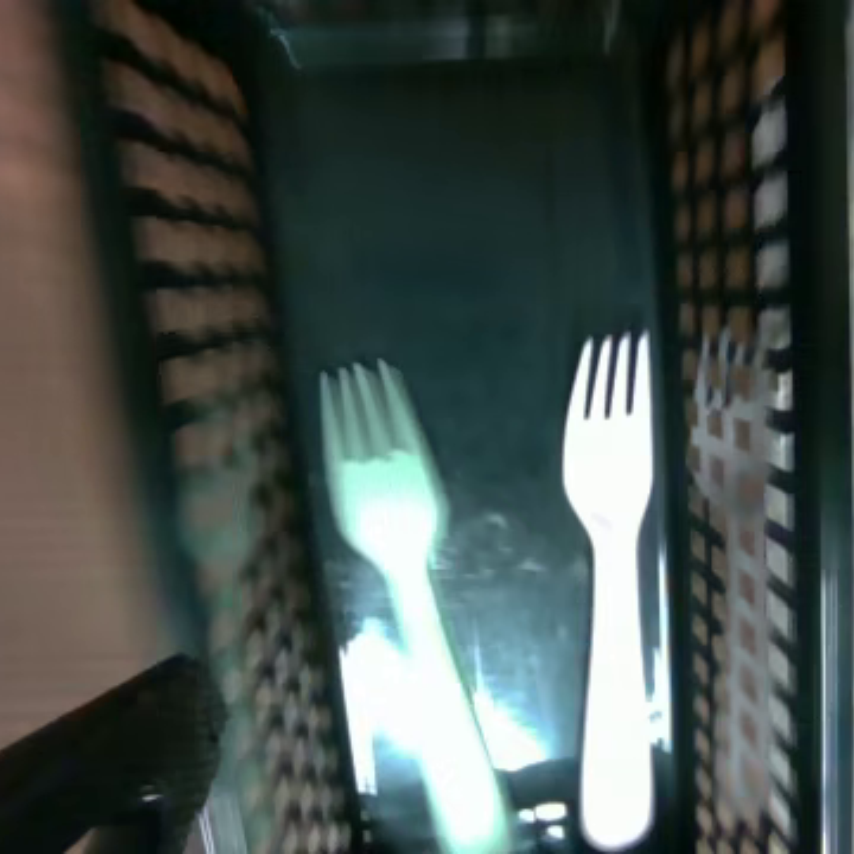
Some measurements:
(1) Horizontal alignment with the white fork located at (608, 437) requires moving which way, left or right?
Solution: Right, I think.
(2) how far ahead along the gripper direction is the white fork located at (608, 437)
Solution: It's 12 cm.
